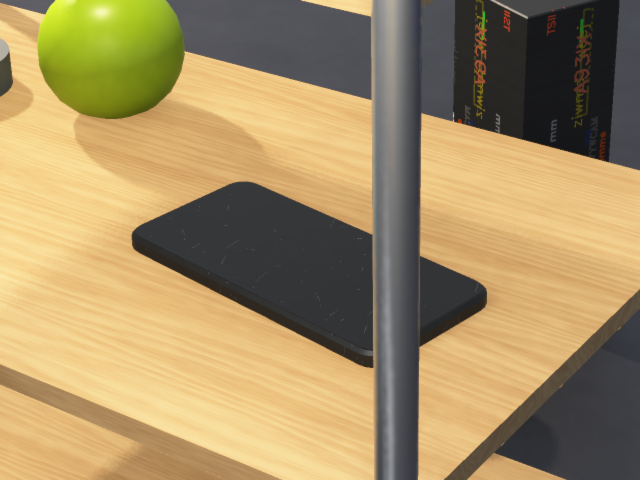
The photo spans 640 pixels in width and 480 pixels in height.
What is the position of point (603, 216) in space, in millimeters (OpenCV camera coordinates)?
(129, -11, 779)

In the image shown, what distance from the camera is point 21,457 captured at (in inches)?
37.61

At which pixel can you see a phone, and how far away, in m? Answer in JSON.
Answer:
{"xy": [296, 267], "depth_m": 0.728}

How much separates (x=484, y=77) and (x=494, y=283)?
1.142 feet

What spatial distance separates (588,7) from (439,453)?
0.468 meters

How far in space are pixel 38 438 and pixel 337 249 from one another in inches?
11.97

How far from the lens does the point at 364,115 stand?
2.889ft

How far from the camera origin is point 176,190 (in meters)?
0.811

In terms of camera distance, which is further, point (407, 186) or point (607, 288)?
point (607, 288)

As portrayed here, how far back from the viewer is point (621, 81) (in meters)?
1.416

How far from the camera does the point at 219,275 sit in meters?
0.723

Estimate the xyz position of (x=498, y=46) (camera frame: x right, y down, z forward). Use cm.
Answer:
(10.7, -11.6, 103.3)

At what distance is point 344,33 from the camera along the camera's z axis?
4.989ft

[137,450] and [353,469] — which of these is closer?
[353,469]

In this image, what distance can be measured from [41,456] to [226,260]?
27.3cm

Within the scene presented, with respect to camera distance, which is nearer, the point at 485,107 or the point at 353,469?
the point at 353,469

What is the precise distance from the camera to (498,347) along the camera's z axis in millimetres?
685

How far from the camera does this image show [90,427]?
0.979m
